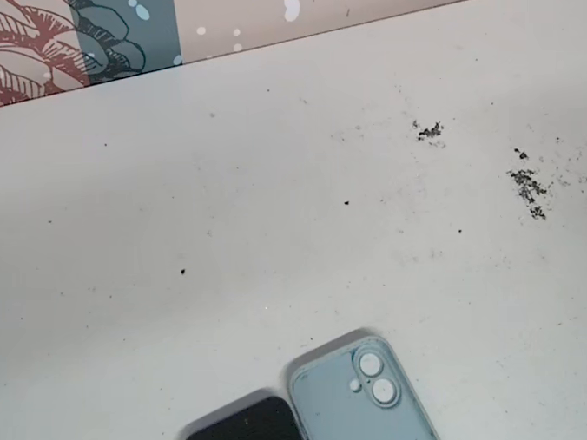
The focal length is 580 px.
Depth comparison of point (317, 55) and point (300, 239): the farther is point (317, 55).
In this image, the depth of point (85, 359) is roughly 39 cm.
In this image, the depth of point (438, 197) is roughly 48 cm.
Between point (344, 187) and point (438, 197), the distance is 8 cm.
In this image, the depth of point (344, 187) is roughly 48 cm.
